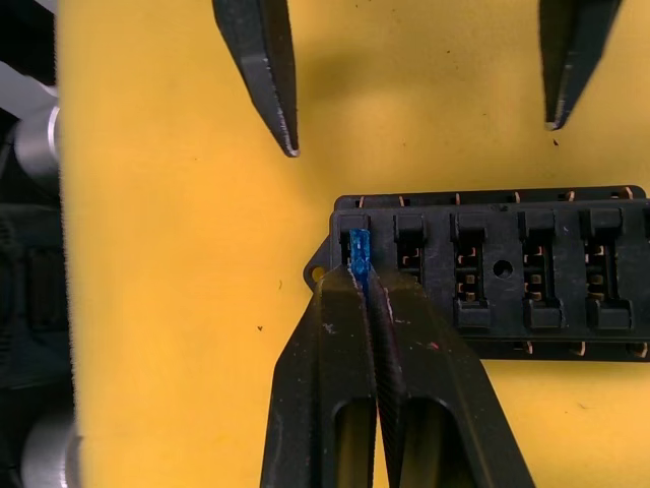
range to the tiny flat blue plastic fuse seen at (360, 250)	0.106 m.
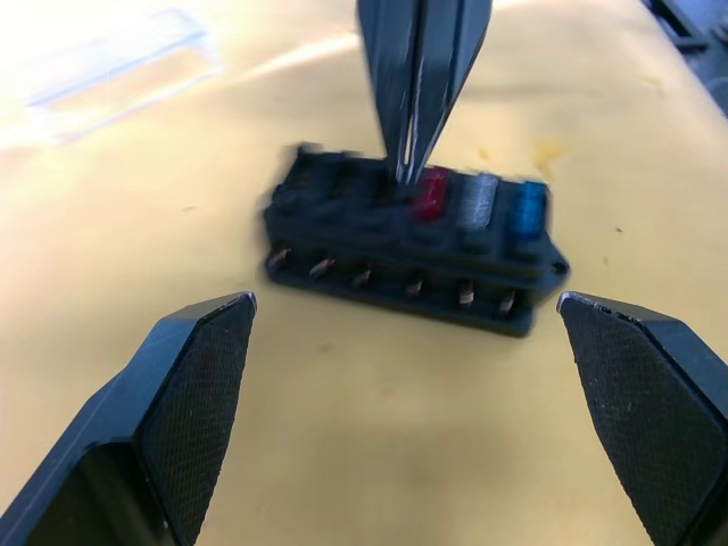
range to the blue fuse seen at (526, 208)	0.143 m.
